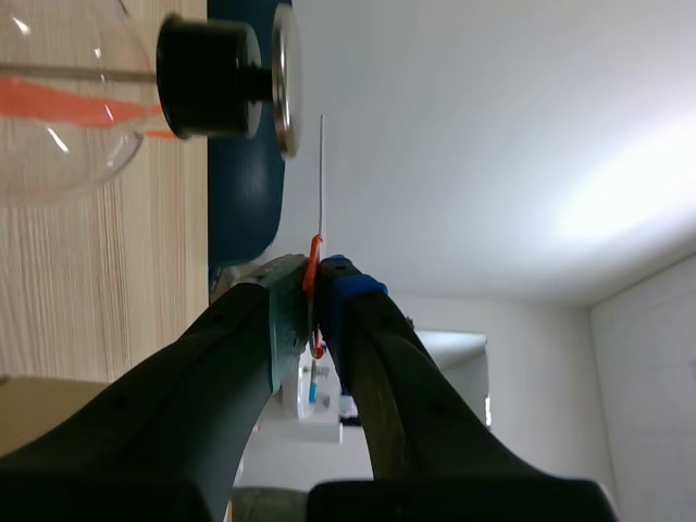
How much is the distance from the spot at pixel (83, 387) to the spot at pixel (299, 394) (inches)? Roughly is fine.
81 inches.
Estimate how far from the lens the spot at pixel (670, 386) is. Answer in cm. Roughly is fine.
188 centimetres.
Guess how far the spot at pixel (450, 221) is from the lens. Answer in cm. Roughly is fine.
174 centimetres.
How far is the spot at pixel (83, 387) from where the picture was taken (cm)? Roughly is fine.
22 centimetres.
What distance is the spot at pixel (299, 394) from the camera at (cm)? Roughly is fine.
218 centimetres.
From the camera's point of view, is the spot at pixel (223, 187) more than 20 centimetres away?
Yes.
